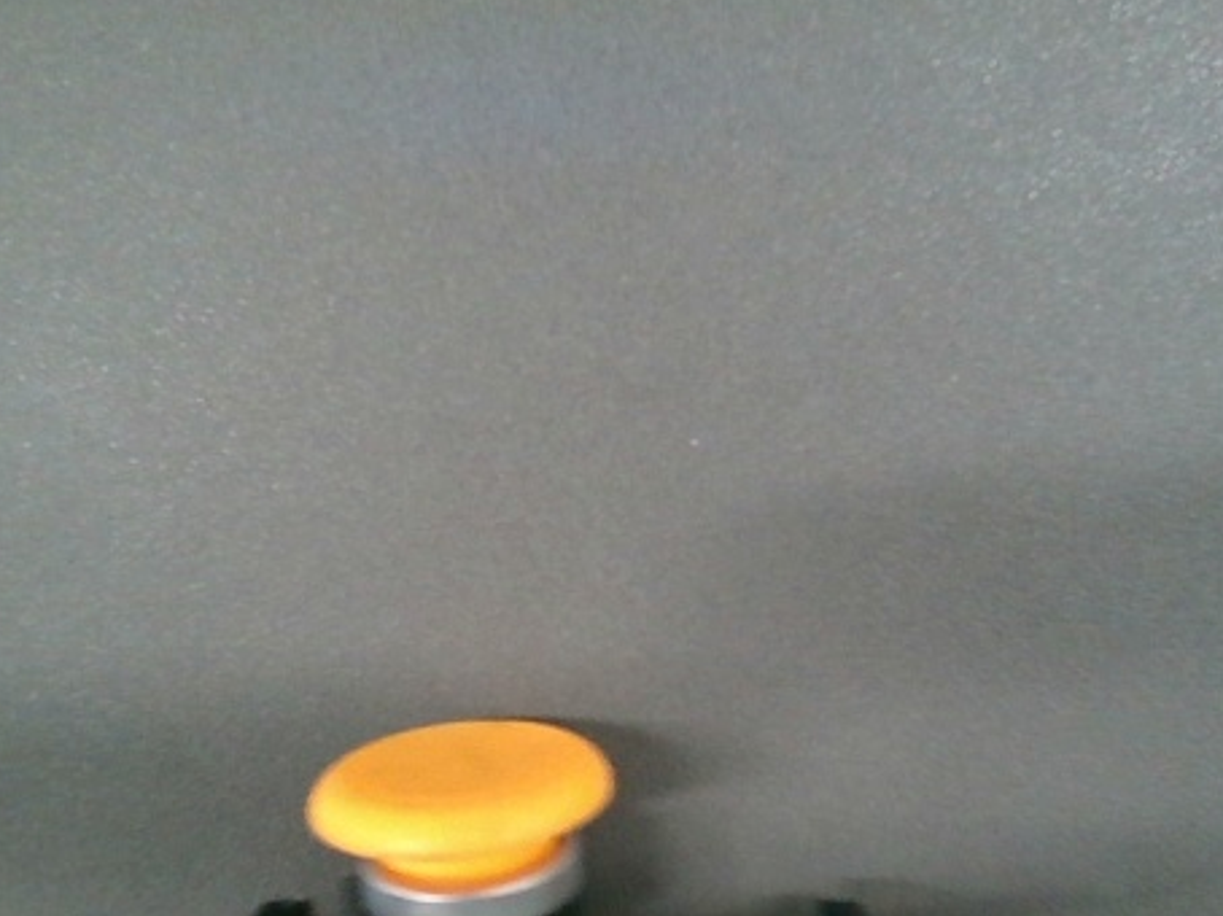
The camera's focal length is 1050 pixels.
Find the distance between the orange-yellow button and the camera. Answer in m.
0.130
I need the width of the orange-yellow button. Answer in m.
0.038
